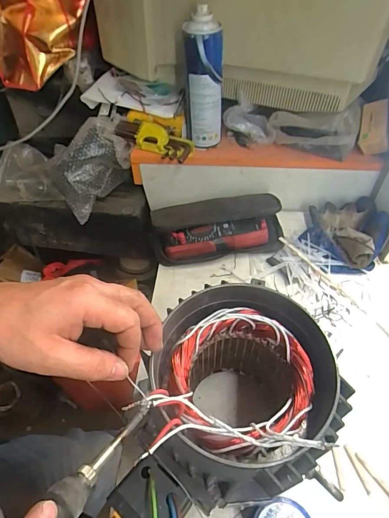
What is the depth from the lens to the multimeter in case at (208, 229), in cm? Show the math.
Edges: (153, 238), (278, 220)
Real span across the view ~ 23.4 cm
Span in pixels = sqrt((278 - 153)**2 + (238 - 220)**2) = 126 px
Focal length ~ 350 px
Depth = focal length * real span / span in pixels = 350 * 23.4 / 126 = 65.0 cm
